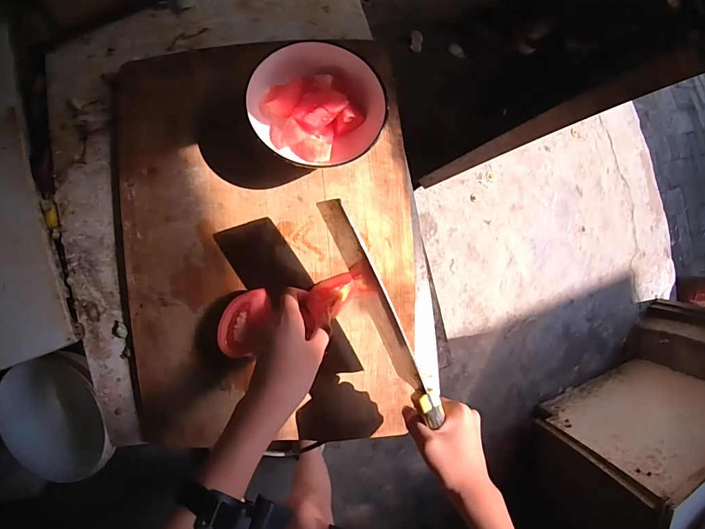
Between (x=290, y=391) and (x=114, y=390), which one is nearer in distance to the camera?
(x=290, y=391)

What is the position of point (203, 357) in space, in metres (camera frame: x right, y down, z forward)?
(-0.167, 0.104, 0.448)

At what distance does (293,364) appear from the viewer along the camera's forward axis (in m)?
0.368

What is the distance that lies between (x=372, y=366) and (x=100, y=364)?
0.337m

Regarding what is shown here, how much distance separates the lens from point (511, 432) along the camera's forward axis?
1.442m

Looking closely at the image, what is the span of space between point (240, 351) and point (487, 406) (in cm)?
125.2

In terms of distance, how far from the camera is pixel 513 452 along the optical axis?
142.1cm

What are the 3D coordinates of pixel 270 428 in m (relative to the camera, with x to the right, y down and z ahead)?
(-0.065, 0.136, 0.328)

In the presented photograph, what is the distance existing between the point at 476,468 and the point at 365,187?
12.58 inches

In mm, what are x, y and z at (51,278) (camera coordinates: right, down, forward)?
(-331, 6, 384)

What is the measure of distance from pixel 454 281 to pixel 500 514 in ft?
3.572

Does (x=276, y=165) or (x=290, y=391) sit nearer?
(x=290, y=391)

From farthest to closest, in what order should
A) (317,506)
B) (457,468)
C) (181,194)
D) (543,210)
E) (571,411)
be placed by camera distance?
(543,210) → (571,411) → (317,506) → (181,194) → (457,468)

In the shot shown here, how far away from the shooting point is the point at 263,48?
456 mm

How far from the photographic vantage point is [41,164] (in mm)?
434

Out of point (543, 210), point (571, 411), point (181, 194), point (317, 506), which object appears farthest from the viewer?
point (543, 210)

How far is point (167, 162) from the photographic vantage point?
43.7 cm

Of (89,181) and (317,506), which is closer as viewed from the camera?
(89,181)

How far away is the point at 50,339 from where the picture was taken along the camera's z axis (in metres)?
0.384

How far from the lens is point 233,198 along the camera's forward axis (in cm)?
45.2

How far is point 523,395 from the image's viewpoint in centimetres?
147.1

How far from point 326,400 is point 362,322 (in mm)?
101

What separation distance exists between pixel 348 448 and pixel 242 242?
1.106 meters
